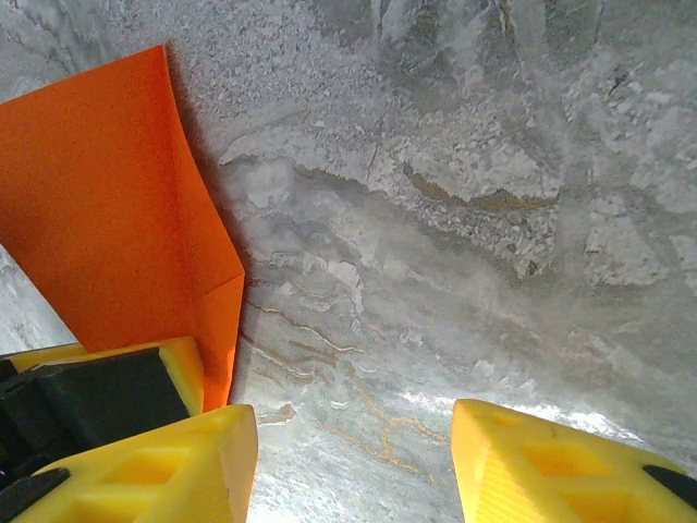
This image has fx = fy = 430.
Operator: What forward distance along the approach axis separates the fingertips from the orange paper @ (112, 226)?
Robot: 95 mm along the approach axis.
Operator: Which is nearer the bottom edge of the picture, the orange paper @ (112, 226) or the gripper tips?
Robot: The gripper tips are closer to the bottom edge than the orange paper @ (112, 226).
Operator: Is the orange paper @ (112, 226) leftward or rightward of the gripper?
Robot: Easy: left.
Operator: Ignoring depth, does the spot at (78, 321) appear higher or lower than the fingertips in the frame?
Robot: In the frame, the spot at (78, 321) appears higher than the fingertips.
